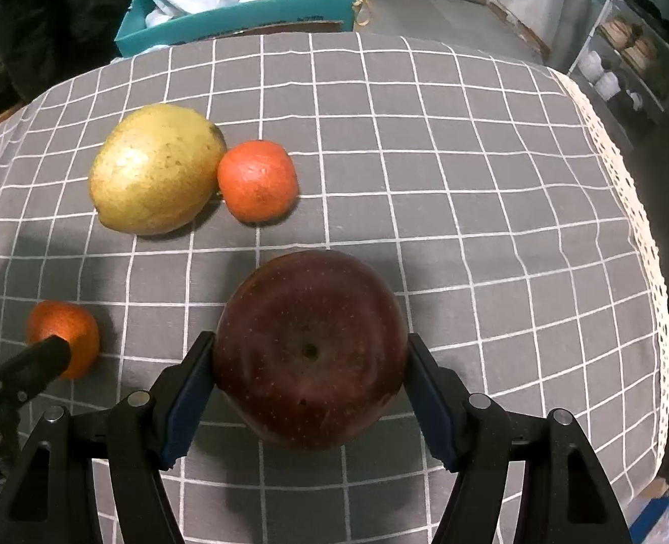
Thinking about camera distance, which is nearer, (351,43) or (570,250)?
(570,250)

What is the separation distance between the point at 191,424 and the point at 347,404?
0.154ft

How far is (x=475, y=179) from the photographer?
194 mm

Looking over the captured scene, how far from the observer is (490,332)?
0.528ft

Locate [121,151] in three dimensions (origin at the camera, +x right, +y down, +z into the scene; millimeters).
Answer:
(-101, -57, 115)

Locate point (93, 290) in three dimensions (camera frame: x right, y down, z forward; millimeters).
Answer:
(-150, 13, 153)

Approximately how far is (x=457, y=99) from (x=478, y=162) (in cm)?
5.9

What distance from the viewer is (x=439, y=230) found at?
0.18m

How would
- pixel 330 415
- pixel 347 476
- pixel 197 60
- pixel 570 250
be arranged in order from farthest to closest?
pixel 197 60
pixel 570 250
pixel 347 476
pixel 330 415

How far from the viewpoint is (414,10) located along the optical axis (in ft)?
3.07

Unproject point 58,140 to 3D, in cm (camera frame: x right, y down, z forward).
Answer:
(-24.1, -11.5, 17.6)

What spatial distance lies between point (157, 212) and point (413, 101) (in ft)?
0.64

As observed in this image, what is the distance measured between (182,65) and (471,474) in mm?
301

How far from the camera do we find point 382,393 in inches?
3.62

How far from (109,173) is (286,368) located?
12.2 cm

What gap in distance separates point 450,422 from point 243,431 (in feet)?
0.35

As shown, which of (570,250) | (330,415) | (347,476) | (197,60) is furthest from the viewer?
(197,60)

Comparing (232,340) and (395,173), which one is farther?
(395,173)

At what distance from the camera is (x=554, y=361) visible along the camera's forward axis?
15.3 cm

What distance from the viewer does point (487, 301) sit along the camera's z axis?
166 mm

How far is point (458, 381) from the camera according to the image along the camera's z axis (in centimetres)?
8.6

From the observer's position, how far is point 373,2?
3.094ft

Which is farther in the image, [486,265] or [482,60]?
[482,60]
